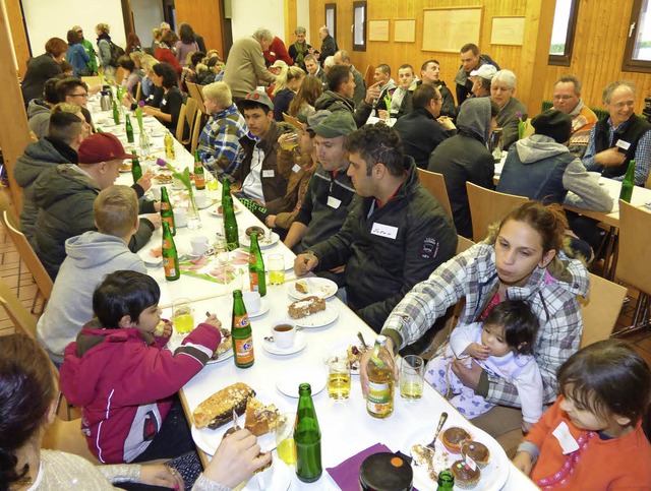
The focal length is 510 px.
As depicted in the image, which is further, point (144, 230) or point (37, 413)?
point (144, 230)

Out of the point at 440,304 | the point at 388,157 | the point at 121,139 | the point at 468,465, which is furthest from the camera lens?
the point at 121,139

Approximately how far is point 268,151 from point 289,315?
2.13 m

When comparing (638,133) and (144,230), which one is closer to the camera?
(144,230)

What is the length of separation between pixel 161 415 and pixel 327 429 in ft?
2.48

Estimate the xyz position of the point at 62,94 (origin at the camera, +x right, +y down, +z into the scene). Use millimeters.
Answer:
(-2563, -1477, 4996)

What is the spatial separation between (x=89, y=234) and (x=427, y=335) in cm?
159

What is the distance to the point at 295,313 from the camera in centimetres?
202

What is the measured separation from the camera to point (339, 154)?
3.00 meters

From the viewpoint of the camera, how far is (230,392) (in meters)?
1.58

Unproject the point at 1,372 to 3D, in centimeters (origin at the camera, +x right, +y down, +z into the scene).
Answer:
(-63, 25, 100)

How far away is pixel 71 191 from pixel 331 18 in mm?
11491

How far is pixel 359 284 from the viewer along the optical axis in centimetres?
262

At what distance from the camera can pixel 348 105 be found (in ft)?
16.9

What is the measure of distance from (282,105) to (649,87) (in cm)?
457

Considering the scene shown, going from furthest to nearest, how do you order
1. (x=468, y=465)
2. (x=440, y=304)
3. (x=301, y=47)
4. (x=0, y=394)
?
(x=301, y=47) → (x=440, y=304) → (x=468, y=465) → (x=0, y=394)

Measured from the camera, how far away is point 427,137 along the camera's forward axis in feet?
14.8

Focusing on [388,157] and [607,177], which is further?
[607,177]

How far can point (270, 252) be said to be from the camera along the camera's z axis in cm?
270

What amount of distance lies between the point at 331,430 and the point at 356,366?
292 millimetres

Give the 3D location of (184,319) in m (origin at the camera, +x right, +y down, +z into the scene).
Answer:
(-0.54, 0.28, 1.95)

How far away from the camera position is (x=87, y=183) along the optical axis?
2.86 metres

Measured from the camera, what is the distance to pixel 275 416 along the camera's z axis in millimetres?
1455
